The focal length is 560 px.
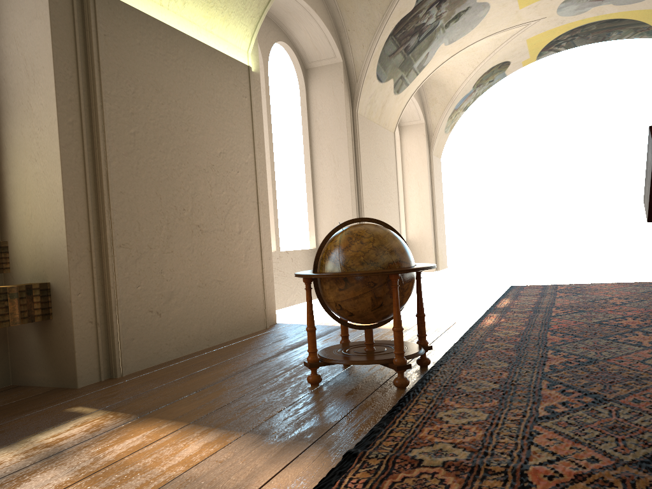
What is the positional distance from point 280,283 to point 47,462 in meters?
7.84

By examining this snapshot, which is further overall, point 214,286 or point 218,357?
point 214,286

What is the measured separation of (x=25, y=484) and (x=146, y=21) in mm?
5166

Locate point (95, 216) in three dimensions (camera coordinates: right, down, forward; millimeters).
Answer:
(-2335, -401, 5712)

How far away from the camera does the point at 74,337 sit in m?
5.40

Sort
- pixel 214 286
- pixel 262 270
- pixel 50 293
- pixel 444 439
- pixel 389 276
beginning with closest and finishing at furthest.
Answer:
pixel 444 439, pixel 389 276, pixel 50 293, pixel 214 286, pixel 262 270

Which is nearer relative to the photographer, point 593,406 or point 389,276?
point 593,406

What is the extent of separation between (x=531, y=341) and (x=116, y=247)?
4514 mm

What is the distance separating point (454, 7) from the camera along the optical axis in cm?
1341

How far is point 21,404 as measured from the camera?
16.1 feet

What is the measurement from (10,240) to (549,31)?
55.8 ft

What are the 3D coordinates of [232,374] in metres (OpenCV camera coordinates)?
(-0.93, 1.17, 5.59)

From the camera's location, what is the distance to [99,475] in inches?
126

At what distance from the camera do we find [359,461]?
308 centimetres

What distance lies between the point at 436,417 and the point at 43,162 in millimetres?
4325

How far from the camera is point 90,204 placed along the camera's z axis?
564 centimetres

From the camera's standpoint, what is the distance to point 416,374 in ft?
16.7

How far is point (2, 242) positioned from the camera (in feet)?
16.6

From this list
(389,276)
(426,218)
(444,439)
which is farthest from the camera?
(426,218)

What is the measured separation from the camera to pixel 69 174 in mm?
5436

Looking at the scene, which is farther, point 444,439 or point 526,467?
point 444,439

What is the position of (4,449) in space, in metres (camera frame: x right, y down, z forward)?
(-2.13, 1.29, 3.75)

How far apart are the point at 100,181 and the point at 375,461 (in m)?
4.12
